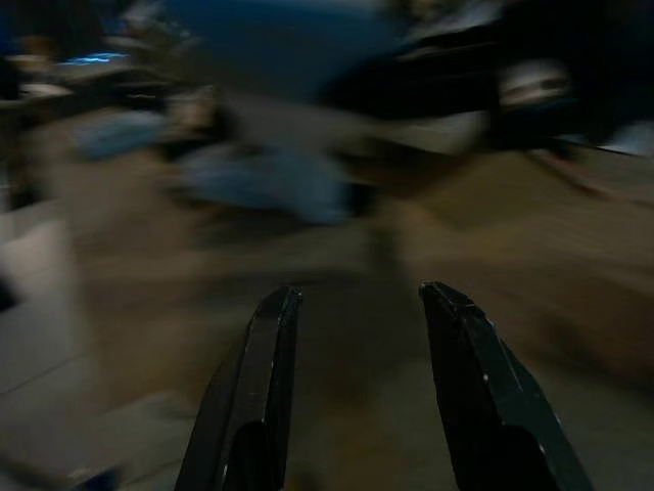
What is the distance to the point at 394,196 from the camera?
0.878 ft

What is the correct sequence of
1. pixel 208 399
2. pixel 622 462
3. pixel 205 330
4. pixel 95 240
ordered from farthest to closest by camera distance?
pixel 95 240, pixel 205 330, pixel 622 462, pixel 208 399

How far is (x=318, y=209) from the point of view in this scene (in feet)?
0.832

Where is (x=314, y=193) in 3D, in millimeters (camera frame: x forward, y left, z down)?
(252, 10, -30)

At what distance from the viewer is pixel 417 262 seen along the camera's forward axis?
214mm

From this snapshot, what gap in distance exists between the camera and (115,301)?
0.716 feet

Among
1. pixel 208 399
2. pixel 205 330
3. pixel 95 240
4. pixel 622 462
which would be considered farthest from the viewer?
pixel 95 240

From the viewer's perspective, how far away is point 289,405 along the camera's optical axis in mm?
84

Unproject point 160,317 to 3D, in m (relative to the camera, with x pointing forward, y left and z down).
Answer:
(0.204, 0.083, 0.036)

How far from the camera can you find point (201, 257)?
0.792 feet

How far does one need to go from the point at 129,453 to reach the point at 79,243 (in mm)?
168

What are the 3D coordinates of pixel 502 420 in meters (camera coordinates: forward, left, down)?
(0.064, -0.027, 0.027)

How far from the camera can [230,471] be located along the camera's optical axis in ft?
0.200

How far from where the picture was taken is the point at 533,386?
7.1 centimetres

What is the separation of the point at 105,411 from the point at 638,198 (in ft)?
0.963

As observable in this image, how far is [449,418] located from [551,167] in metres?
0.244

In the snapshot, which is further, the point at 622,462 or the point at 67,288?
the point at 67,288

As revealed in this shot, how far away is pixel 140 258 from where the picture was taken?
247mm

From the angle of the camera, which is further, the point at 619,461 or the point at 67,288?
the point at 67,288

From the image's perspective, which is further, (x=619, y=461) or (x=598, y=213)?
(x=598, y=213)

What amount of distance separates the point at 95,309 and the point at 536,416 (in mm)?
216

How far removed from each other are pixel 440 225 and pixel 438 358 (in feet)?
0.493
